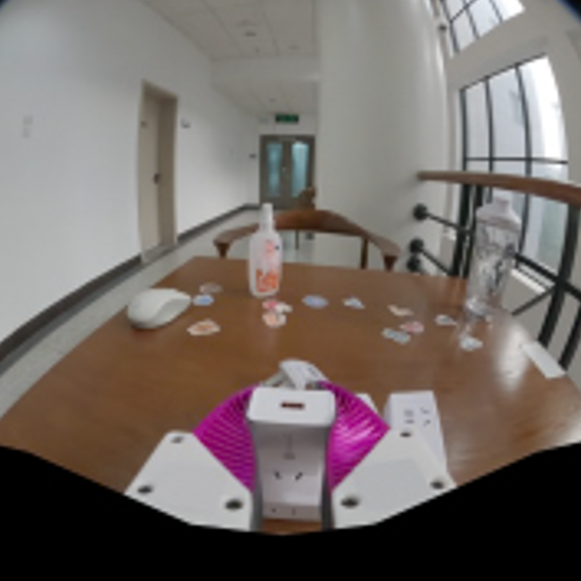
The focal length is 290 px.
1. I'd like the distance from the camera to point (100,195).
About 7ft.
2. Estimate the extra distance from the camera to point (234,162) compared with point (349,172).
About 15ft.
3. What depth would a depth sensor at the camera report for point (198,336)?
About 1ft.
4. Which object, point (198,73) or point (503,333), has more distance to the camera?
Point (198,73).
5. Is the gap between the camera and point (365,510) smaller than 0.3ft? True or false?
True.
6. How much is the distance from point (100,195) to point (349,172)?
About 7ft.
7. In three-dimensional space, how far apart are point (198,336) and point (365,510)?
About 1ft.
